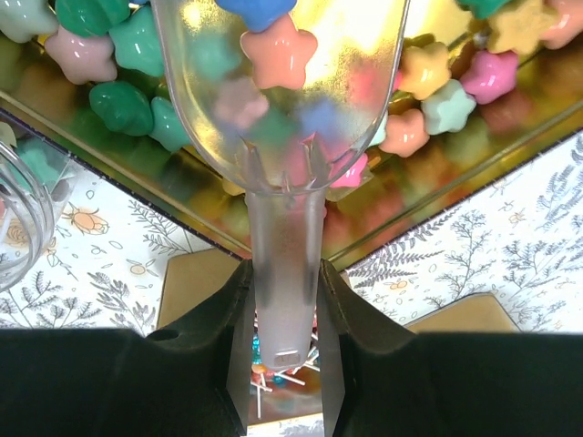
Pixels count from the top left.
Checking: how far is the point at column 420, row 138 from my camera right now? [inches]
Roughly 6.5 inches.
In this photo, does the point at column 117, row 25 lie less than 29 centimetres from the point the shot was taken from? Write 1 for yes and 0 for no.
1
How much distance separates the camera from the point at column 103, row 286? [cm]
I'd estimate 24.1 centimetres.
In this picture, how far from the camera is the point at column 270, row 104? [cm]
Close to 8.4 centimetres.
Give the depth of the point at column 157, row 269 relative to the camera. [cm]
23.5 centimetres from the camera.
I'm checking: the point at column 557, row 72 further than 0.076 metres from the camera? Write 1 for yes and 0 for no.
1
